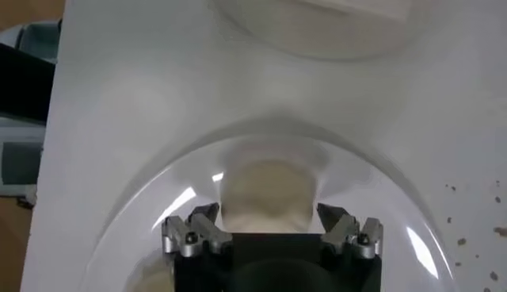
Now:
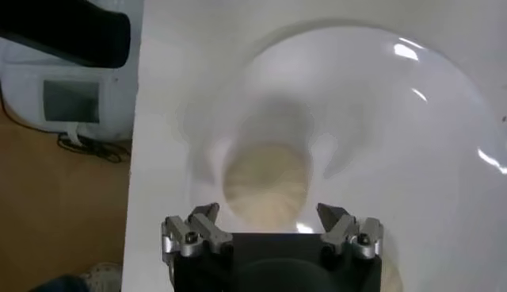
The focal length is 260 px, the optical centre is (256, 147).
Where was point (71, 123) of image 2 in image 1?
[29, 186]
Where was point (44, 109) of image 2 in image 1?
[2, 173]
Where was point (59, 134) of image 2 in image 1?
[17, 198]
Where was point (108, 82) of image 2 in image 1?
hidden
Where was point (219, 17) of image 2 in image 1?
[131, 119]
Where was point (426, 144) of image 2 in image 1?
hidden
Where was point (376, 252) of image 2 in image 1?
on the gripper
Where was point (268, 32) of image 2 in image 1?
[183, 134]
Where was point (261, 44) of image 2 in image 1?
[174, 148]
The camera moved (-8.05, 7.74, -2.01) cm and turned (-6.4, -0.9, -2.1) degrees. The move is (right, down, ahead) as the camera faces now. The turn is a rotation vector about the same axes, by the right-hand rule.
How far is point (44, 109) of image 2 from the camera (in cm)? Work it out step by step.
Same point in image 1: (2, 173)
Lens distortion: small
Without the rotation = (2, 173) rotated by (6.4, 0.9, 2.1) degrees = (10, 135)
Parallax in x = 10 - 44 = -34 px
Pixels from centre = 10 - 256 = -246 px
Depth = (focal length * move right - pixels from centre * move ahead) / parallax = (260 * (-8.05) - (-246) * (-2.01)) / (-34) = (-2093 - 494.46) / (-34) = -2587.46 / (-34) = 76.1 cm
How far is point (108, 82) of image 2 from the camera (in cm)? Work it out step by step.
Same point in image 1: hidden, so can't triangulate
Estimated depth: about 76.5 cm
